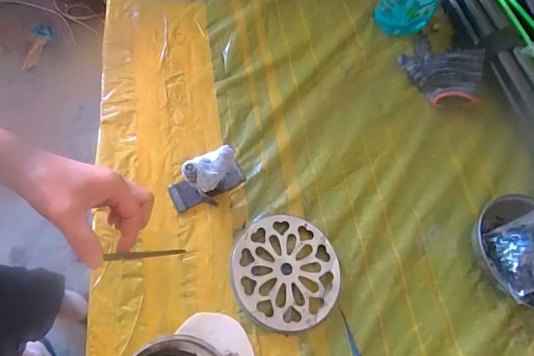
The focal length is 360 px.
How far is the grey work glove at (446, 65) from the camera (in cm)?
61.4
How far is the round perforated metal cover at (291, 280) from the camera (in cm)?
46.7
